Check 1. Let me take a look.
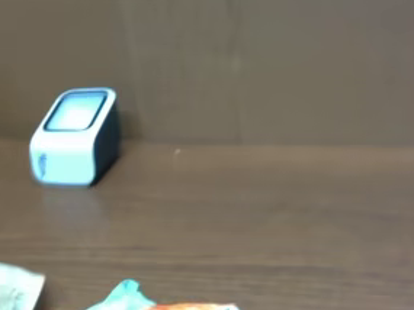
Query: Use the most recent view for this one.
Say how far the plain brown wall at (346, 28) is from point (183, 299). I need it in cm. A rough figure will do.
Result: 36 cm.
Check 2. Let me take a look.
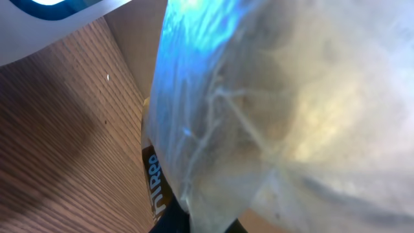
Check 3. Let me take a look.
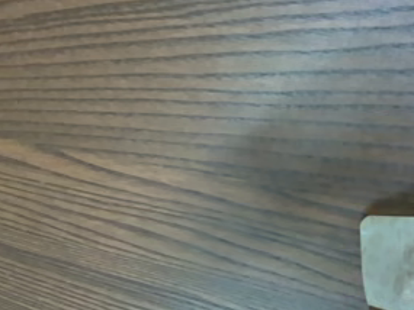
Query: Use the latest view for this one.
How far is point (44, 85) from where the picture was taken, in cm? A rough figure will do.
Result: 28 cm.
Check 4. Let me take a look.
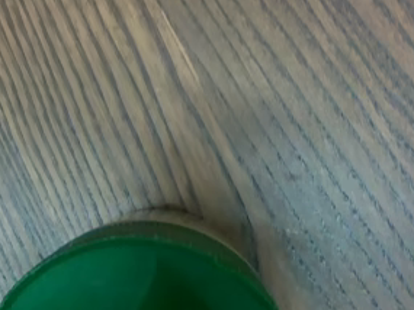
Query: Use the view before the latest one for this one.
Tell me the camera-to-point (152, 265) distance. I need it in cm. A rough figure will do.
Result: 28 cm.
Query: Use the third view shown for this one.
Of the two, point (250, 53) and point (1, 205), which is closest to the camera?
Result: Point (250, 53).
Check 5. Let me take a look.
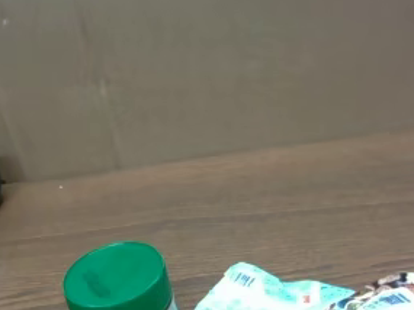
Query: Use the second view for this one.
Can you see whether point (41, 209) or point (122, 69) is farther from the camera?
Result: Point (122, 69).
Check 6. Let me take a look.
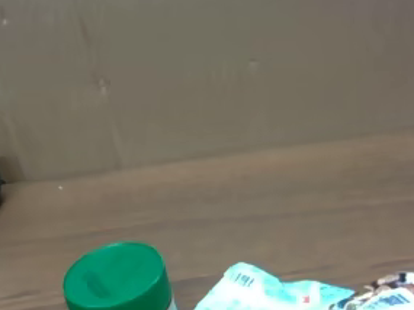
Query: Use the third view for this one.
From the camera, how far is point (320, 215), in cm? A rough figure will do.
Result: 24 cm.
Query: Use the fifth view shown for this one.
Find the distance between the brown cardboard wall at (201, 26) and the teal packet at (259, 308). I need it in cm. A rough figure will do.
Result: 36 cm.
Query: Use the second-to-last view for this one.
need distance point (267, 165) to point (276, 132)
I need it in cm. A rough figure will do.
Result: 6 cm.
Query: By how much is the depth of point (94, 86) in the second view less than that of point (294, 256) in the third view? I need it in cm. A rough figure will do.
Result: 5 cm.
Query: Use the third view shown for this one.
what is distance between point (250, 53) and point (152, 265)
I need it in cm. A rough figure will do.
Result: 13 cm.
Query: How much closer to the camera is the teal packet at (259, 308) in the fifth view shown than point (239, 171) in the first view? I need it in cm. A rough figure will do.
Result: 25 cm.
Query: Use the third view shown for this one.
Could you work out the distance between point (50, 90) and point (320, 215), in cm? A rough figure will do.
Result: 17 cm.
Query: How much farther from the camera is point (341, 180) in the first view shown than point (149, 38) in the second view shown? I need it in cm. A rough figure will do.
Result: 29 cm.
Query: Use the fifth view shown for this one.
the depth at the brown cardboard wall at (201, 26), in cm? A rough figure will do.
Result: 57 cm.
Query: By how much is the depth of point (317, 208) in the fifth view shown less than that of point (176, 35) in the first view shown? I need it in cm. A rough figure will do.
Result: 14 cm.
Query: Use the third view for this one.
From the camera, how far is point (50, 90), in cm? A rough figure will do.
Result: 28 cm.
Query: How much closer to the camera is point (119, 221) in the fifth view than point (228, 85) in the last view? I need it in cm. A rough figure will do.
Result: 9 cm.
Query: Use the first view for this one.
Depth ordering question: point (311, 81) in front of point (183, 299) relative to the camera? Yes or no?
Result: No.
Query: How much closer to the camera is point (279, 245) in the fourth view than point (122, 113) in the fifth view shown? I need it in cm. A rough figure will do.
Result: 45 cm.
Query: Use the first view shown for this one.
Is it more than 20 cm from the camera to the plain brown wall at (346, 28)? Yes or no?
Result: Yes.
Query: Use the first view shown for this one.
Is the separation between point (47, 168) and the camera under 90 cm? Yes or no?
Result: Yes.
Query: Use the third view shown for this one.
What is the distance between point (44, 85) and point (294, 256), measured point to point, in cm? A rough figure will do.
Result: 18 cm.
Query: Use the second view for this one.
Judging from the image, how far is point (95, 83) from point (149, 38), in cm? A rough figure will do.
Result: 8 cm.
